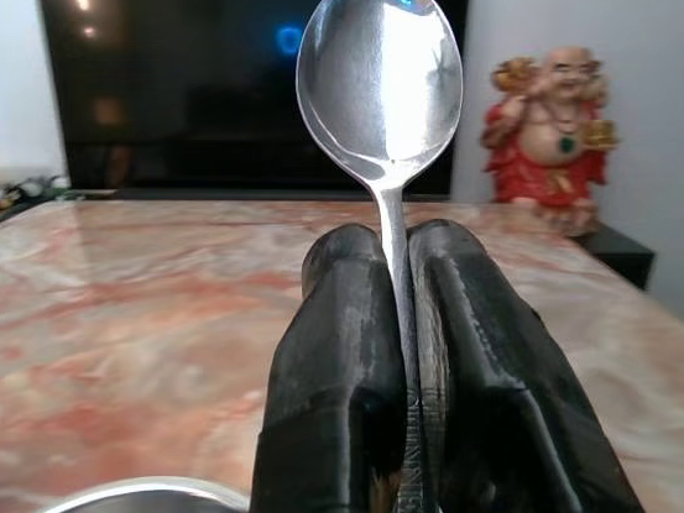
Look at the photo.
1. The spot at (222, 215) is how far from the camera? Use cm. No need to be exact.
84
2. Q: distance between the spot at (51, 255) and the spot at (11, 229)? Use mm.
186
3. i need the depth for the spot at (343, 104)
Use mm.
119
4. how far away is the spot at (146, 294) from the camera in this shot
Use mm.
534
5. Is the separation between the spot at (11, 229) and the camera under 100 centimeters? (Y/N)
Y
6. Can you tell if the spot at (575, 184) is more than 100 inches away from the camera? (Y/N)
N
